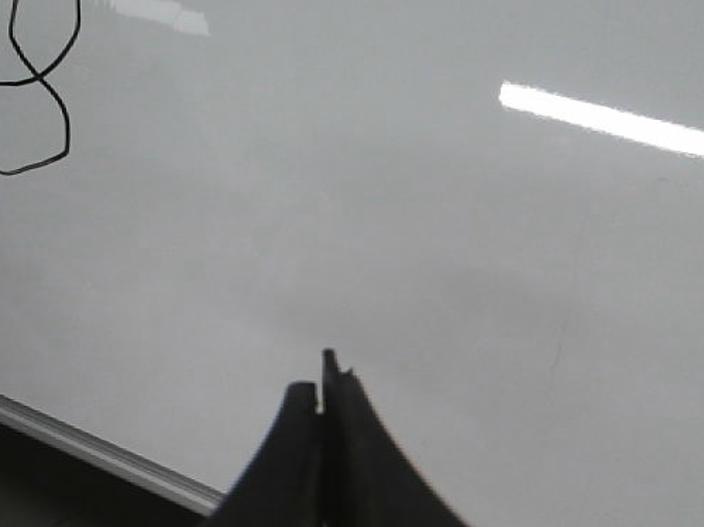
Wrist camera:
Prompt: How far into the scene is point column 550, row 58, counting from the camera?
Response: 33.4 cm

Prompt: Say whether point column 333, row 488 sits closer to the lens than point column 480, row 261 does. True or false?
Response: True

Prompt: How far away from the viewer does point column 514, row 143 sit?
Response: 34.4 cm

